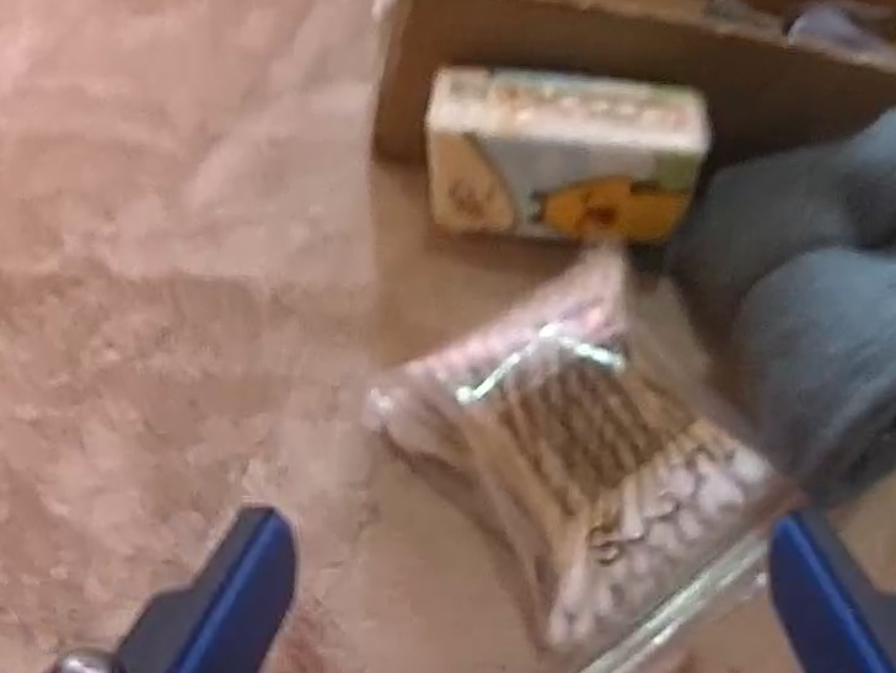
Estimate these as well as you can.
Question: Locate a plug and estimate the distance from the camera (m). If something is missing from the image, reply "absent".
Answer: absent

Question: Where in the image do you see a small printed carton, and how far from the camera (in m)? If something is missing from the image, reply "absent".
Answer: (563, 156), 0.17m

Question: Is an open cardboard box visible?
Answer: yep

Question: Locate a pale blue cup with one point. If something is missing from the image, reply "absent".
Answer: absent

